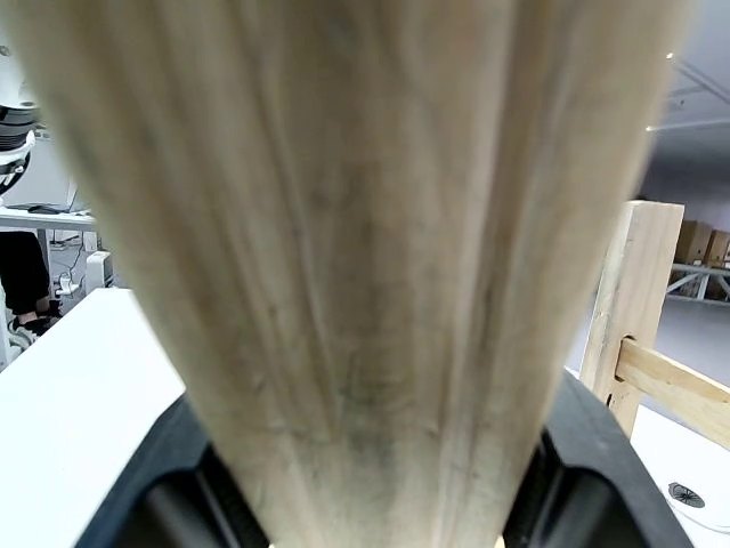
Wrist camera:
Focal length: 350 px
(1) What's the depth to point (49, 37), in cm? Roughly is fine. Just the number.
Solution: 4
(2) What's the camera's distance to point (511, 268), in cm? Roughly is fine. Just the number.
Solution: 5
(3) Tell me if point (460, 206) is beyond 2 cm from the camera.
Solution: yes
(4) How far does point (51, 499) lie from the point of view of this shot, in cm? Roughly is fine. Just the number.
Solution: 23
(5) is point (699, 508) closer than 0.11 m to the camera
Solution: no
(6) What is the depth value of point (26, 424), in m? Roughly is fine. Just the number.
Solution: 0.29
